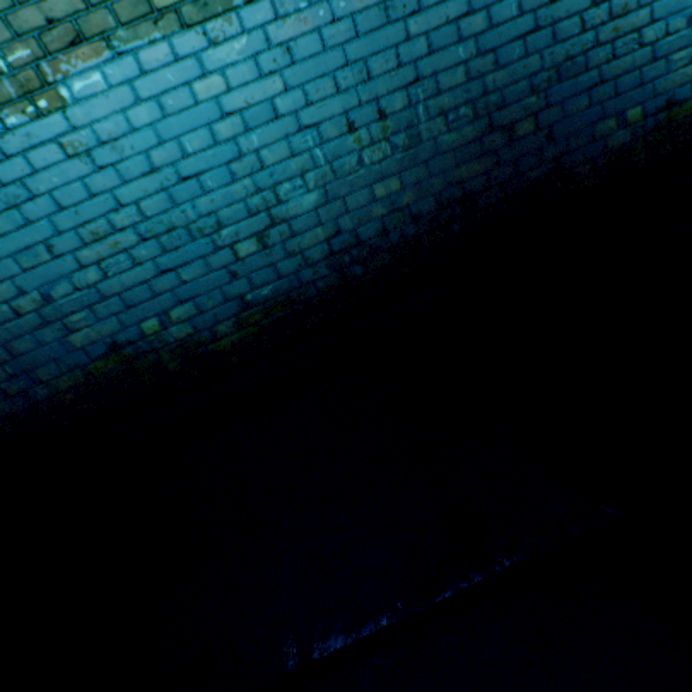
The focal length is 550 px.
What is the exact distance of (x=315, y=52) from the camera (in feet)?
8.12

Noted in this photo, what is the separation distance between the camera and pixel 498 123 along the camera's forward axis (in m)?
2.83

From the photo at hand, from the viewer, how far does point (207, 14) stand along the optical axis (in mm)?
2310

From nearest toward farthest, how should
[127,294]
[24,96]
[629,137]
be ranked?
[24,96] → [127,294] → [629,137]

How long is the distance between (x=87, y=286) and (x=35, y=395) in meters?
0.71

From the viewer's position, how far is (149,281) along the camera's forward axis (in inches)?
110

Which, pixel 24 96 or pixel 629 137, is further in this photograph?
pixel 629 137

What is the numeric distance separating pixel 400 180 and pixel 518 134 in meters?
0.68

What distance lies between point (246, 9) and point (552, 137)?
1686mm

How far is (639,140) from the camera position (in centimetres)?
307

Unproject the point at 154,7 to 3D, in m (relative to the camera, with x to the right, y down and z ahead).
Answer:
(-0.78, -1.39, 2.25)

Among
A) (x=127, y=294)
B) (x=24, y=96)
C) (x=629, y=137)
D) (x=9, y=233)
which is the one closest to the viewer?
(x=24, y=96)

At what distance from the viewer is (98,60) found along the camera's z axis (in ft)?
7.55

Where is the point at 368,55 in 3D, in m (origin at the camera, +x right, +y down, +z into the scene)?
(0.10, -1.35, 2.53)

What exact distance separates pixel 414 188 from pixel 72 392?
2.14 m

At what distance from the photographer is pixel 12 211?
2.51 meters

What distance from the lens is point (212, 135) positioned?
8.35 ft

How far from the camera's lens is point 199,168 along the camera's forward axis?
8.54 ft

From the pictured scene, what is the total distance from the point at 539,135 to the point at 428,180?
2.15 feet

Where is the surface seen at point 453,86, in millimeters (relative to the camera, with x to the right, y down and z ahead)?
(534, -1291, 2692)

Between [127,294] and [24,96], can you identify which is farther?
[127,294]

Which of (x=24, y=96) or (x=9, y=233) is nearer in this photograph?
(x=24, y=96)

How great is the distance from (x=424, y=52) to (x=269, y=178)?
3.12 feet
